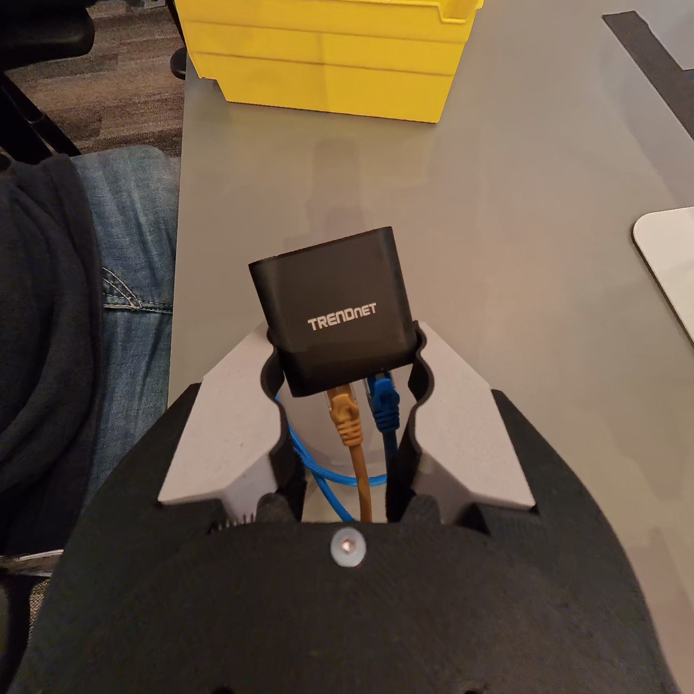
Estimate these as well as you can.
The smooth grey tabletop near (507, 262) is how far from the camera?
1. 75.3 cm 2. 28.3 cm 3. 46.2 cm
2
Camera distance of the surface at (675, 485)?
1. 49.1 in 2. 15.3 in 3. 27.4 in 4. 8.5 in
4
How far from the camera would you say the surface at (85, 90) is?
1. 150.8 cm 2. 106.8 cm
1
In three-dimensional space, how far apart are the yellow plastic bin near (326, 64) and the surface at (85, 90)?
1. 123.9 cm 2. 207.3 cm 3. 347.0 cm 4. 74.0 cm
2
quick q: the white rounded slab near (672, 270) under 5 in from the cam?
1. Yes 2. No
2
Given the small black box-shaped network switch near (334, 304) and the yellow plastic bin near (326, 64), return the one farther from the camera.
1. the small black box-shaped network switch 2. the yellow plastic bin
2
